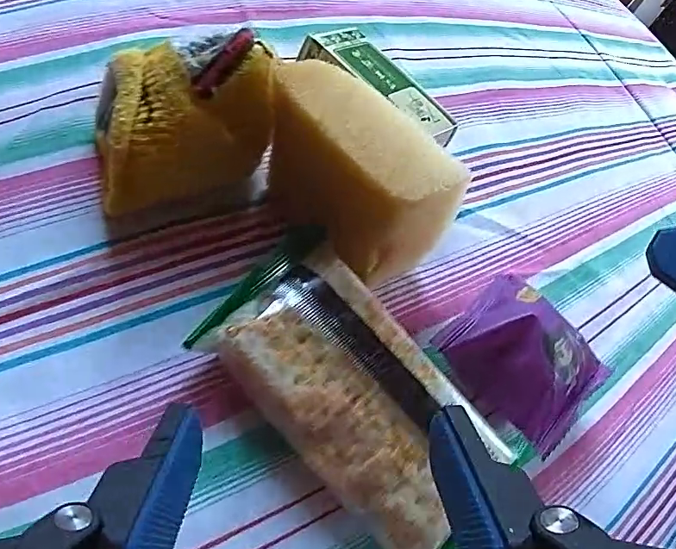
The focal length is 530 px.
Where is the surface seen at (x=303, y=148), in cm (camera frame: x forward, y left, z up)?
(16.7, 1.1, 4.1)

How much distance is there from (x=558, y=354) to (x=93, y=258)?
0.530 feet

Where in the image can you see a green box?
[378, 83]

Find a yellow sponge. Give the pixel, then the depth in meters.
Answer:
[360,173], 0.154 meters

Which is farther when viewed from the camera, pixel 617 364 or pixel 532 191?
pixel 532 191

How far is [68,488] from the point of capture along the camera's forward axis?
0.126 meters

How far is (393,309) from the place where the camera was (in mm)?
197

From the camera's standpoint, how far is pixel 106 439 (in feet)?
0.452

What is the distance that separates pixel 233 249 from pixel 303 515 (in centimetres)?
9.4

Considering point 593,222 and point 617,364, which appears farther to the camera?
point 593,222

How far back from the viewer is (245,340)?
0.488 ft

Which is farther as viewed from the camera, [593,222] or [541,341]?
[593,222]

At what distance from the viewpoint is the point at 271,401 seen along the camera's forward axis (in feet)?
0.484

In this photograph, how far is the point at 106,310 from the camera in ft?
0.516

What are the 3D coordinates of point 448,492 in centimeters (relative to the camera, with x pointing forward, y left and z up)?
(9.8, -2.2, -4.3)

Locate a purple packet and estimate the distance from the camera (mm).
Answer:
[524,363], 171 mm

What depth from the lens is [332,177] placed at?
164mm

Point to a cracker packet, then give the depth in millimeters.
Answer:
(352, 406), 148 millimeters

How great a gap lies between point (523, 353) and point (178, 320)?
116 millimetres

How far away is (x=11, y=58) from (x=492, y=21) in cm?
32.3

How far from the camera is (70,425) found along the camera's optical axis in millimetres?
136
